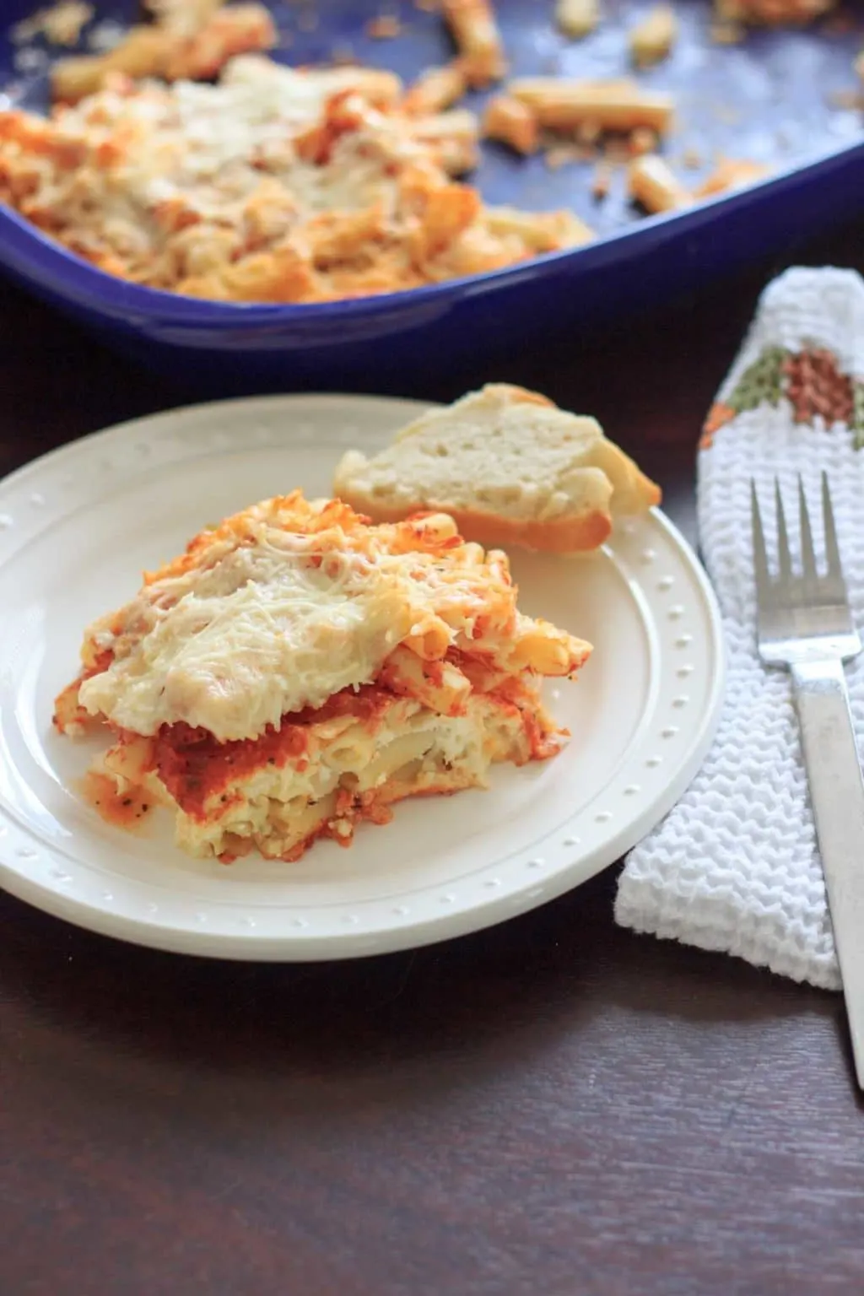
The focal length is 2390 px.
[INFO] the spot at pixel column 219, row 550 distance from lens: 60.0cm
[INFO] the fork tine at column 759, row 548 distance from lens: 65.3cm
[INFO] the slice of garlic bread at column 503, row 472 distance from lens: 65.8cm
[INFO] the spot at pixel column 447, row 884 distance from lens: 56.5cm
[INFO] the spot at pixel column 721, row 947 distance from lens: 57.5cm
